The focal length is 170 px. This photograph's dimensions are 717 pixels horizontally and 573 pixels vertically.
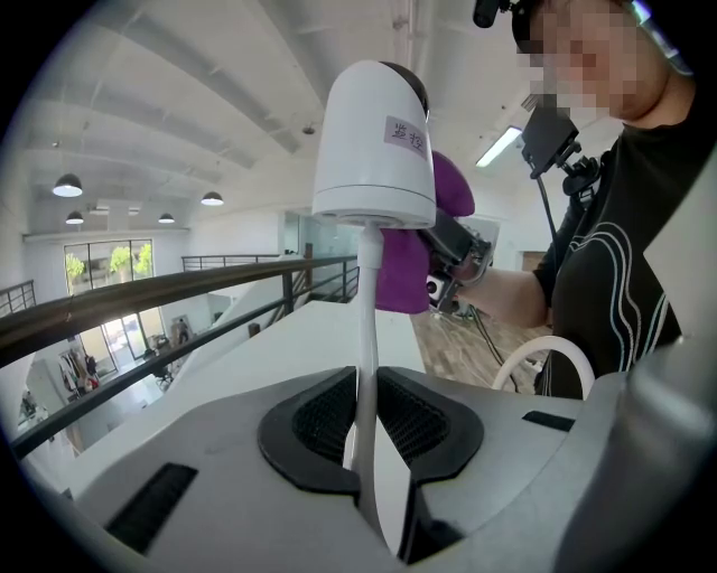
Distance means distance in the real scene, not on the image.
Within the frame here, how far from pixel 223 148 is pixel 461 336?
6.999 metres

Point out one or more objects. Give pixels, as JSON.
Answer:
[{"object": "cloth", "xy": [410, 269]}]

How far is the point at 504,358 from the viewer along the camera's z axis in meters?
1.808

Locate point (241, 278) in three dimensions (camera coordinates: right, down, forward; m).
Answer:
(-0.535, -0.031, 0.699)

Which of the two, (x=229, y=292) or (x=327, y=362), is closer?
(x=327, y=362)

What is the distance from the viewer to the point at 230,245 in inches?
218.19

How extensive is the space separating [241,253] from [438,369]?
675.2 cm

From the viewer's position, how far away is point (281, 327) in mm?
749

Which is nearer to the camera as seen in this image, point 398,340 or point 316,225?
point 398,340

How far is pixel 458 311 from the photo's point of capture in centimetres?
333.3

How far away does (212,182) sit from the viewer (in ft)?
14.425

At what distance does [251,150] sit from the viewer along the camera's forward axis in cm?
368.0

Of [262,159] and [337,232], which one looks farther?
[337,232]

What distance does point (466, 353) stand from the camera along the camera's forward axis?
208.1 cm

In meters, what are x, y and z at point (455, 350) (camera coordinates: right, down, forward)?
(1.403, 0.950, 2.156)

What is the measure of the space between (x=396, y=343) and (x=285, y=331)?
48.7 cm

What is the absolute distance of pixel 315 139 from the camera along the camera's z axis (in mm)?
3613

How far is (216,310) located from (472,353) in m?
6.902
